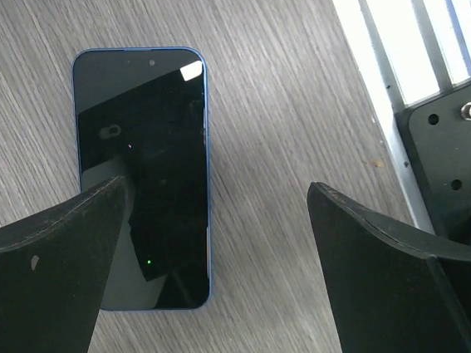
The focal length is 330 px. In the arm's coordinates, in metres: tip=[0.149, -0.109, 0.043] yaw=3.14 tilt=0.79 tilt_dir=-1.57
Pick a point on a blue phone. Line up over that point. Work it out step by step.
Blue phone: at (142, 170)
Spot straight below the gripper: (217, 178)
Offset right in the image ≈ -0.043 m
Offset up in the image ≈ 0.005 m
Image right, in the arm's axes = (cos(yaw), sin(yaw)) = (cos(3.14), sin(3.14)) = (-1.000, 0.002)
Image up, in the arm's axes = (-sin(yaw), cos(yaw)) = (-0.002, -1.000)
Move = offset right × image right + offset up × image up = -0.043 × (-1.000, 0.002) + 0.005 × (-0.002, -1.000) = (0.043, -0.005) m
New position = tip + move = (0.149, -0.109) + (0.043, -0.005) = (0.192, -0.114) m
Length of the move = √(0.043² + (-0.005)²) = 0.043 m
Lined up already (within 0.02 m)? 0.043 ≥ 0.02, so no
